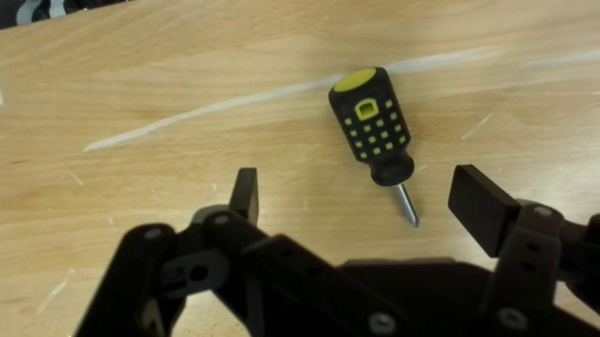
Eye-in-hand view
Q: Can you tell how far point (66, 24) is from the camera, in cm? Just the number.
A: 18.7
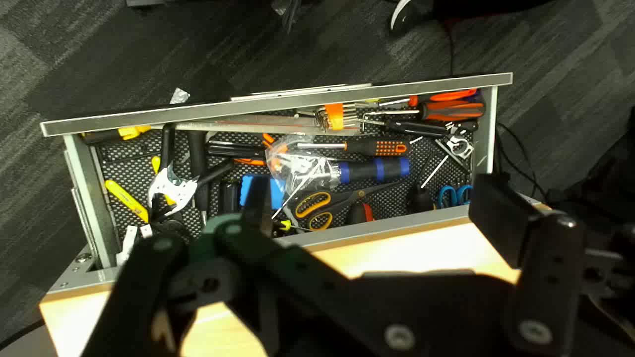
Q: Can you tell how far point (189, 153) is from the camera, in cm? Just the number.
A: 52.2
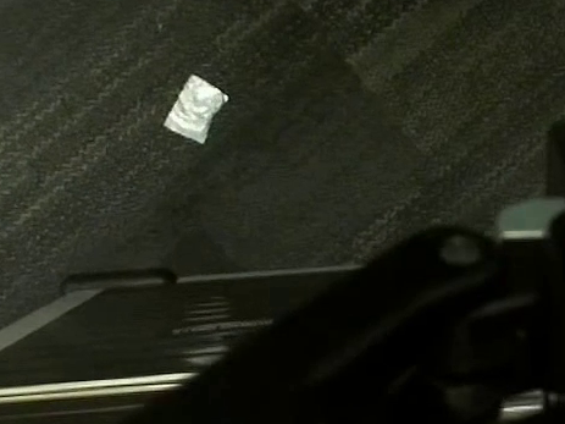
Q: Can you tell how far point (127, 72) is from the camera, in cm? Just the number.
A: 105.3
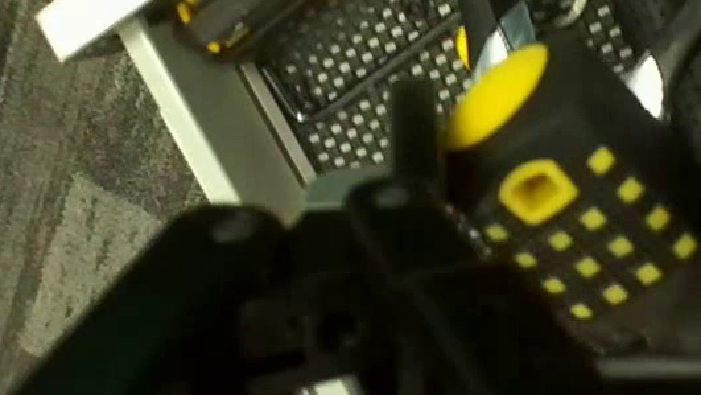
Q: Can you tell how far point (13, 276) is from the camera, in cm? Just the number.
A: 156.0
